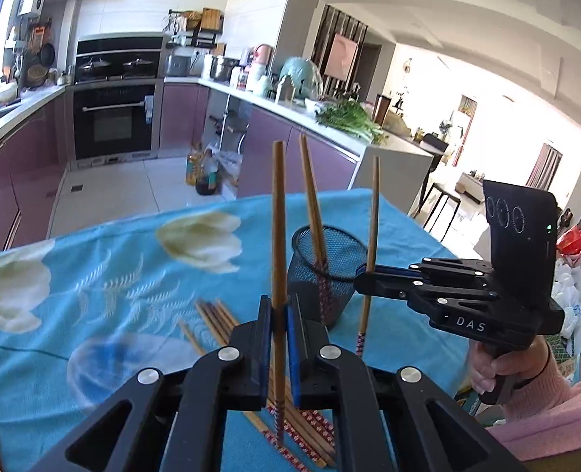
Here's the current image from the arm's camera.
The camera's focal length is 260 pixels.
> Tell me whether pixel (195, 127) is closer to the camera than pixel (337, 184).
Nope
> distance camera pixel (421, 102)
438 cm
> the depth at pixel (191, 87)?
196 cm
> For this photo, is pixel (404, 132) or pixel (394, 32) closer to the camera?
Pixel (404, 132)
> How far off is pixel (438, 116) from pixel (191, 87)?
532 cm
> Compute the depth of pixel (438, 116) in camera coordinates.
482 cm
> How far is pixel (337, 184) from pixel (421, 102)?
496 cm
> I'm wondering how far pixel (394, 32) is from pixel (195, 127).
397 cm
